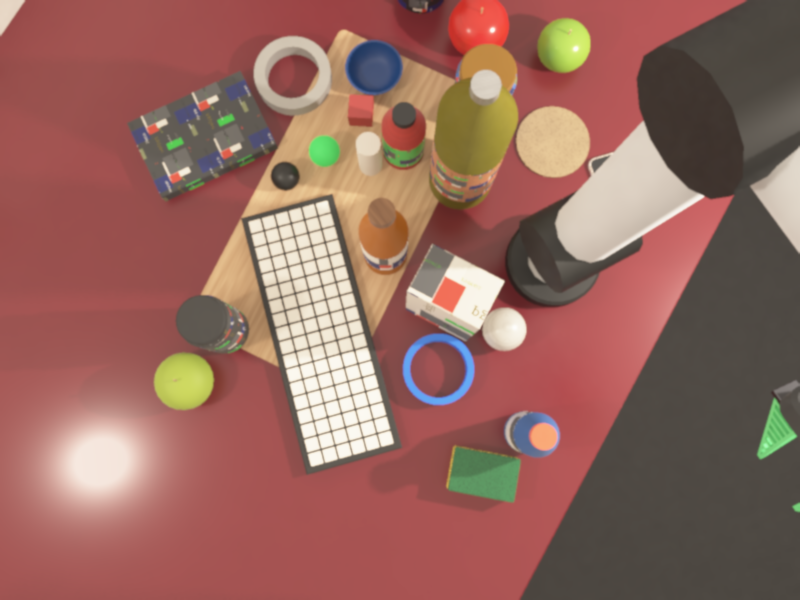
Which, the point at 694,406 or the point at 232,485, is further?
the point at 694,406

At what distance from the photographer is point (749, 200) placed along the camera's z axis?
1.90m

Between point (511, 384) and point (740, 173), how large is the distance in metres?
0.62

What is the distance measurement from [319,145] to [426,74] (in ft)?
0.64

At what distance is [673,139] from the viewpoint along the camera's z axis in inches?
17.56

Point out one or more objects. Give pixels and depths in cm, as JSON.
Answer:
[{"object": "ball", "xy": [504, 329], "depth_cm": 94.7}, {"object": "coaster", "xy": [552, 142], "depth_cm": 103.5}]

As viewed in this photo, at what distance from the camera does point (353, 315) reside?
3.243ft

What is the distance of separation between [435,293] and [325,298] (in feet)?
0.69

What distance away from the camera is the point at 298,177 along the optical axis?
1.01 meters

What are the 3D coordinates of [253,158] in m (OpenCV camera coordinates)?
(-0.205, -0.198, 1.029)

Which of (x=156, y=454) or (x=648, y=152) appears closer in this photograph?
(x=648, y=152)

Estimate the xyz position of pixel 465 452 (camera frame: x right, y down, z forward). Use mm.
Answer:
(84, 197, 950)

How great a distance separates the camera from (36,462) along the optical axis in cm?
97.9

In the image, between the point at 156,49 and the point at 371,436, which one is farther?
the point at 156,49

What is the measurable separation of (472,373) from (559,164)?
1.047ft

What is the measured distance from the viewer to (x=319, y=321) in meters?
0.99

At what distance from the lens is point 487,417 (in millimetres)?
987

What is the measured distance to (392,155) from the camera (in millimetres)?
984
